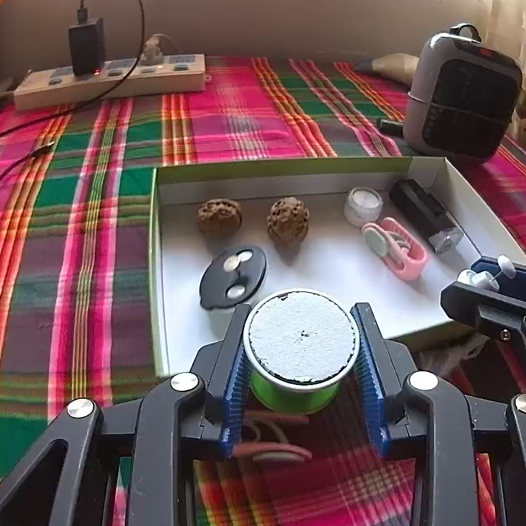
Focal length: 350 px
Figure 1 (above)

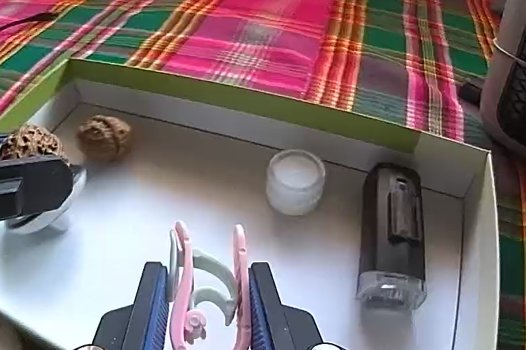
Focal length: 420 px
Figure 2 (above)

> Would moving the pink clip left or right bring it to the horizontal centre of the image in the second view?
Right.
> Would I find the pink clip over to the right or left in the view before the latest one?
Right.
